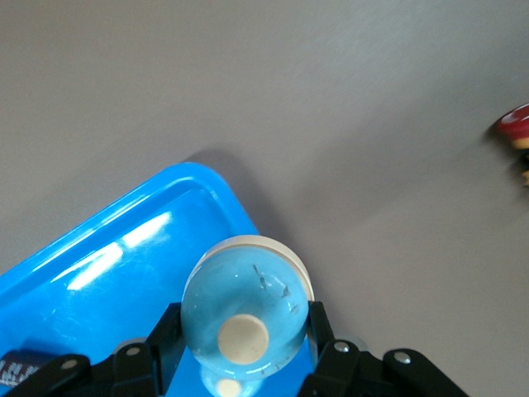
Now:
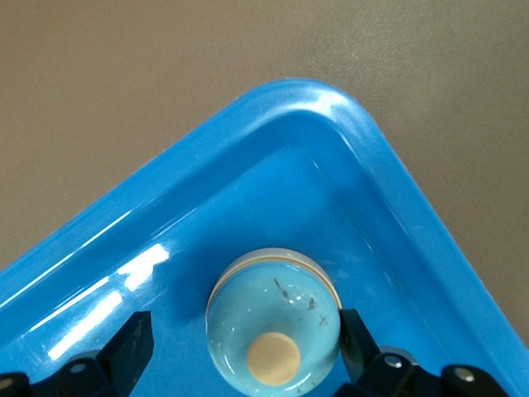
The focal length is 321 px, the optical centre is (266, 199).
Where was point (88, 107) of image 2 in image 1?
[86, 157]
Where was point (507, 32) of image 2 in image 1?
[322, 131]
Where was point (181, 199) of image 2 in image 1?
[135, 216]
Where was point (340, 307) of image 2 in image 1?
on the gripper
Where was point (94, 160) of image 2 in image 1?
[90, 187]
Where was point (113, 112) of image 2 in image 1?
[100, 161]
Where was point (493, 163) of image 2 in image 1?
[313, 203]
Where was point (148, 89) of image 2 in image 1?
[120, 150]
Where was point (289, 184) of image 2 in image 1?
[197, 208]
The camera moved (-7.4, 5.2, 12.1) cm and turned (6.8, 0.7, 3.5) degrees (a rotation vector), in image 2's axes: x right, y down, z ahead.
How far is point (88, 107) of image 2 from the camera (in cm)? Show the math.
Same point in image 1: (86, 157)
Lens distortion: small
Corrected for the turn = (86, 157) rotated by (-6.8, -0.7, -3.5) degrees = (81, 206)
Parallax in y = 206 - 107 = 99 px
Pixels from centre = 206 - 199 = 7 px
Depth = (focal length * move down - pixels from centre * move ahead) / parallax = (321 * 5.2 - 7 * 12.1) / 99 = (1669.2 - 84.7) / 99 = 1584.5 / 99 = 16.0 cm
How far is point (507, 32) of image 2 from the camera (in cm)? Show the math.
Same point in image 1: (322, 131)
Lens distortion: small
Corrected for the turn = (322, 131) rotated by (-6.8, -0.7, -3.5) degrees = (314, 167)
Parallax in x = 314 - 507 = -193 px
Pixels from centre = 314 - 266 = 48 px
Depth = (focal length * move right - pixels from centre * move ahead) / parallax = (321 * (-7.4) - 48 * 12.1) / (-193) = (-2375.4 - 580.8) / (-193) = -2956.2 / (-193) = 15.3 cm
